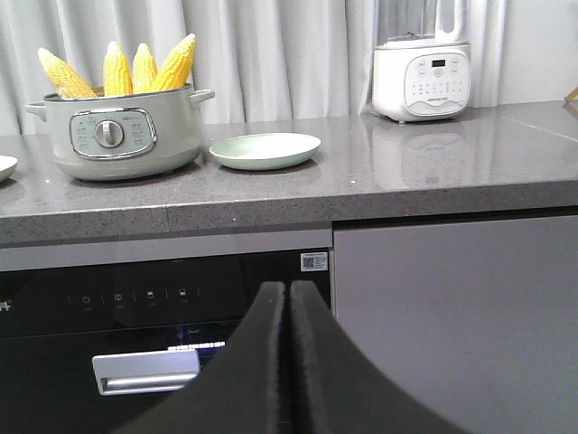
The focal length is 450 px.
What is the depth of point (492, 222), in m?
0.65
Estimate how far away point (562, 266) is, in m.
0.68
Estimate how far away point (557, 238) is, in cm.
65.8
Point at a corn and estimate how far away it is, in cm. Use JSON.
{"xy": [116, 70], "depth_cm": 81.7}
